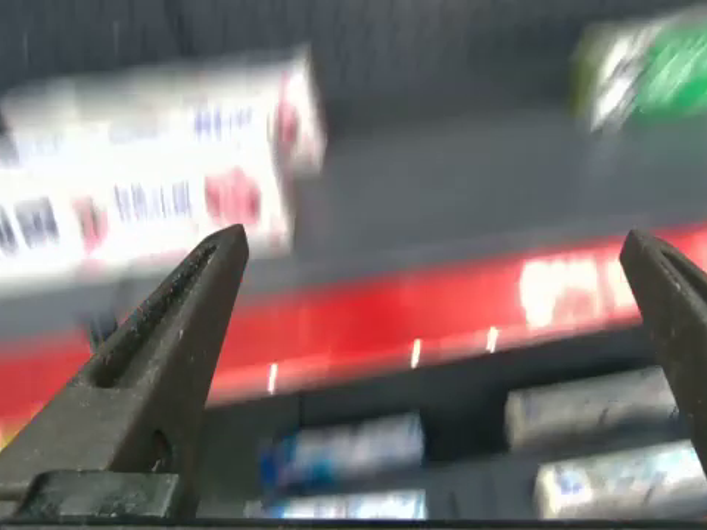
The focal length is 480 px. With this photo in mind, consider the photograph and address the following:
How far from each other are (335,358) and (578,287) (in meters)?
0.127

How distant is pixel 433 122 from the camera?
358mm

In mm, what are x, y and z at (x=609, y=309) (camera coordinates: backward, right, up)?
(-235, 132, -23)

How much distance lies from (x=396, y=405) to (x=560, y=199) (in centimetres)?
44.5

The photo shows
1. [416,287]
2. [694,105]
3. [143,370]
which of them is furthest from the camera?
[694,105]

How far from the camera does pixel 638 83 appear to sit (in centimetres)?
30.8

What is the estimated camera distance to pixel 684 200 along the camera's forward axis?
0.236m

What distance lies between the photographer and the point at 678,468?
0.472m

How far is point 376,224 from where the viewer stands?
26.4cm

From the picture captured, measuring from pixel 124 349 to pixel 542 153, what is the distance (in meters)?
0.279

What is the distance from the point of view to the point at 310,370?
0.239 meters

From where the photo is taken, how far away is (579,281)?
23.1 centimetres

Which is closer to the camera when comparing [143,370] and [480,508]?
[143,370]

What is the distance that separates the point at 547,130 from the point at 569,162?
0.049m

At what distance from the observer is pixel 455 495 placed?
0.537m

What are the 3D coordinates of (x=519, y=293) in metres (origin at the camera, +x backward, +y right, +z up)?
(-0.233, 0.083, -0.014)

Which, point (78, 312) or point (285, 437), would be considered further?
point (285, 437)

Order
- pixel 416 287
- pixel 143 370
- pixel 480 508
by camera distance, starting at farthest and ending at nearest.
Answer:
pixel 480 508, pixel 416 287, pixel 143 370

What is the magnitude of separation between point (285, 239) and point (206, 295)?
0.534 ft

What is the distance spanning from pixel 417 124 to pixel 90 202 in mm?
223

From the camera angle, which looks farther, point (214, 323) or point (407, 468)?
point (407, 468)

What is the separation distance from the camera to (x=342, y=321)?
0.770 ft

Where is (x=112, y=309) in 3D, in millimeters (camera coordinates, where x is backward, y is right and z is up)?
(-242, -116, -22)
